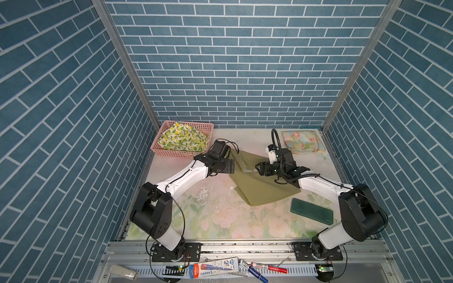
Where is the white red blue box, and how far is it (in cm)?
(210, 267), 70.5 cm
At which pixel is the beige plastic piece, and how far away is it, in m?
(119, 270), 0.680 m
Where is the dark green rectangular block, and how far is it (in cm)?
(305, 209), 87.4 cm
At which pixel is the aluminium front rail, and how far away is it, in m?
(275, 262), 0.737 m
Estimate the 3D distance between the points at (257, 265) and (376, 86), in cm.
97.2
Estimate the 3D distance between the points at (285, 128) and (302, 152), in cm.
23.3
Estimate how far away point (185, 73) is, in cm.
96.1
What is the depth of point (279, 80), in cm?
99.3
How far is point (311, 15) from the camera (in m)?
0.76
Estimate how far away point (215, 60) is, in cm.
91.2
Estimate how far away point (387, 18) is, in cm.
75.2
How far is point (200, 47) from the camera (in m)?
0.86
